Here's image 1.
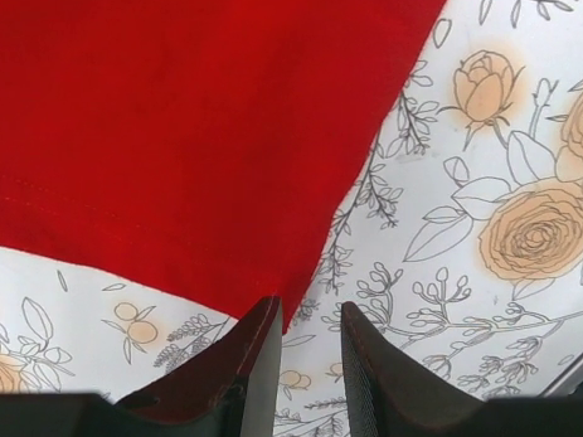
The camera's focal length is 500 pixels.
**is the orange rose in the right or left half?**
Right

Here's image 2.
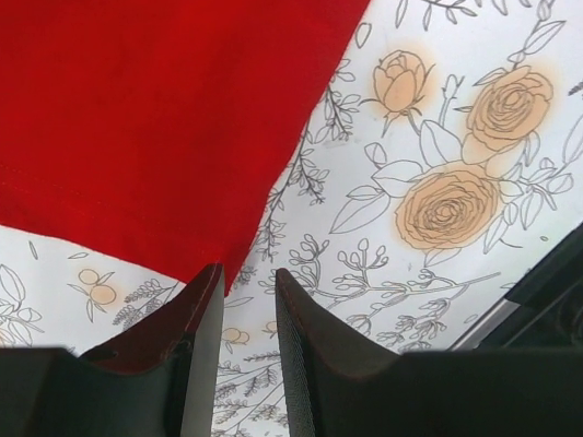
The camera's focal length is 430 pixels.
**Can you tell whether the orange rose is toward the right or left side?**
Right

